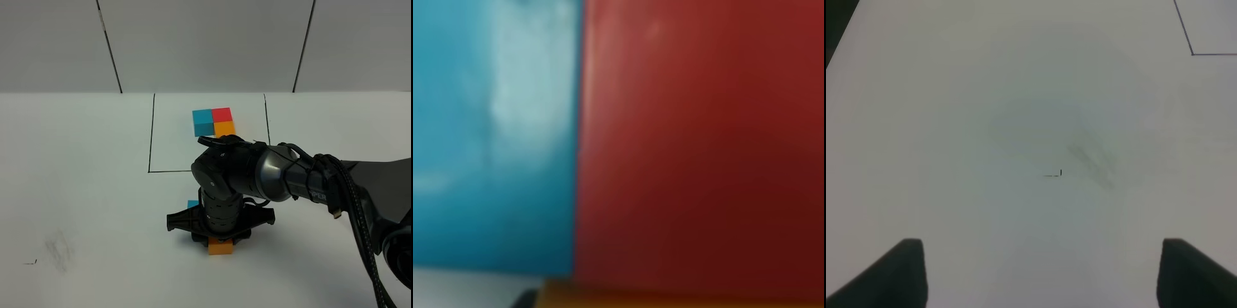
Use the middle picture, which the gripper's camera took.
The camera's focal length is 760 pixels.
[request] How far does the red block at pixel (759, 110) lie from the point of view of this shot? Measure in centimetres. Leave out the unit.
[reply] 9
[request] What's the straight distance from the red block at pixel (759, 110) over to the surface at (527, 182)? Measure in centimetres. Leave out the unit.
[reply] 3
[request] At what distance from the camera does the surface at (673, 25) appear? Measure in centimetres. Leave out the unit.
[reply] 8
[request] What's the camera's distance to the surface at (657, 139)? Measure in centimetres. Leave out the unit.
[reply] 9
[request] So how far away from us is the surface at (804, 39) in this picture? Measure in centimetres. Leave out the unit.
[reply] 8
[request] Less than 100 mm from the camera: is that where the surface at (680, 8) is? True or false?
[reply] true
